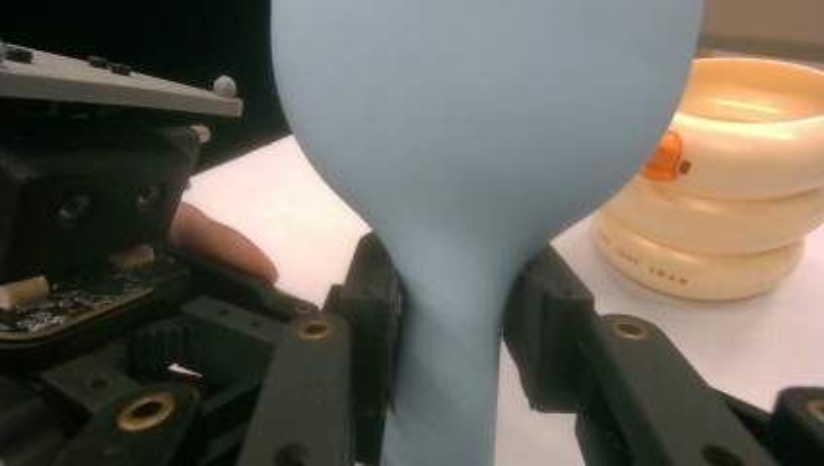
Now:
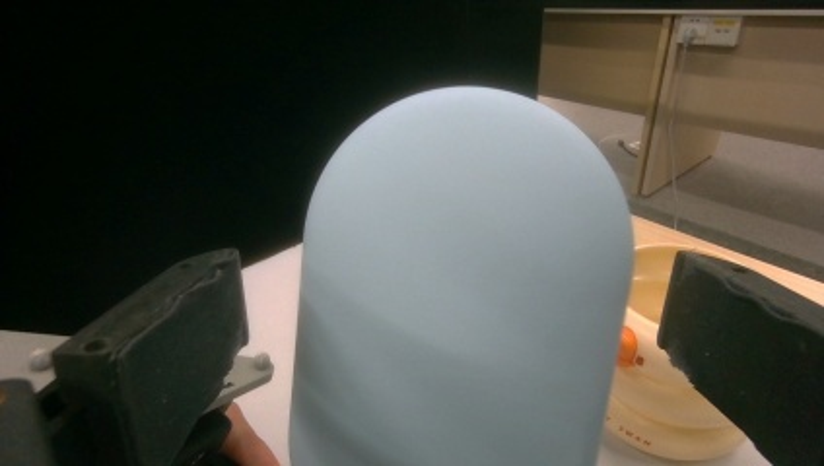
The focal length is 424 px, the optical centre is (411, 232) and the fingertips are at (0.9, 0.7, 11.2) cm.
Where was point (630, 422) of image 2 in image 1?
[644, 251]
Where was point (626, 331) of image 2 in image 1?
[673, 135]
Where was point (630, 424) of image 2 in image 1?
[645, 253]
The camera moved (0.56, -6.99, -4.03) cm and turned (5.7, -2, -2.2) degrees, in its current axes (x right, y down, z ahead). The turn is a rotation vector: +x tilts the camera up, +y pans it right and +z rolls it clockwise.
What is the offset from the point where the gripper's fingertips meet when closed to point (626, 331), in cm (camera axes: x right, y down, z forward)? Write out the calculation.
Match in image 1: (673, 135)
Lens distortion: small
Corrected for the turn = (673, 135) rotated by (-5.7, 2, 2.2) degrees = (692, 187)
Disparity in y = 187 - 331 = -144 px
Pixels from centre = 187 - 232 = -45 px
Depth = (focal length * move down - pixels from centre * move ahead) / disparity = (424 * (-6.99) - (-45) * (-4.03)) / (-144) = (-2963.76 - 181.35) / (-144) = -3145.11 / (-144) = 21.8 cm
Right of the camera = (x - centre x) * depth / focal length = (626 - 411) * 21.8 / 424 = 11.1 cm
Down from the camera = (y - centre y) * depth / focal length = (331 - 232) * 21.8 / 424 = 5.1 cm
Offset = (right, down, depth) - fingertips = (11.1, 5.1, 21.8) - (0.9, 0.7, 11.2) = (10.2, 4.4, 10.6) cm
Would closing now pinch that exact spot? no
